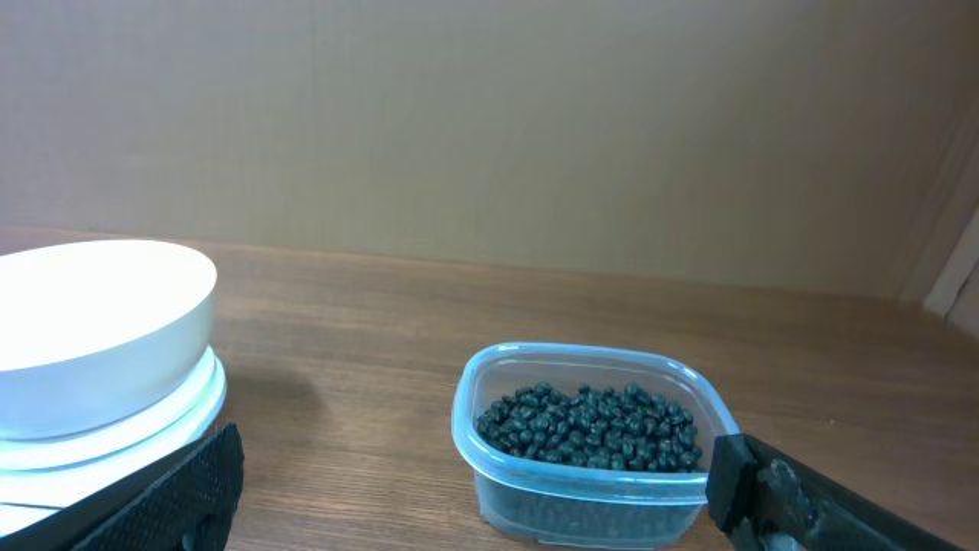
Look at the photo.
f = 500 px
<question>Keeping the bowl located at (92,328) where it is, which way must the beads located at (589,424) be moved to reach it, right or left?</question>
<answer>left</answer>
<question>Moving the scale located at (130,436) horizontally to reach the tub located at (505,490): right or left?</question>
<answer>right</answer>
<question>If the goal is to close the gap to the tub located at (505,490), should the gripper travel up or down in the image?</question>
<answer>down</answer>
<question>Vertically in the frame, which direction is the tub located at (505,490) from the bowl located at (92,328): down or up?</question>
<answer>down</answer>
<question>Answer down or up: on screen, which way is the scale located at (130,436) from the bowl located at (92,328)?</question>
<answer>down</answer>
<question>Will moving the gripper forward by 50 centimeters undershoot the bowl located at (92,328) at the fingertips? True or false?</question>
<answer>false</answer>
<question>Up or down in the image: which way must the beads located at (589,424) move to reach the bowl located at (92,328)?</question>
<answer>up</answer>
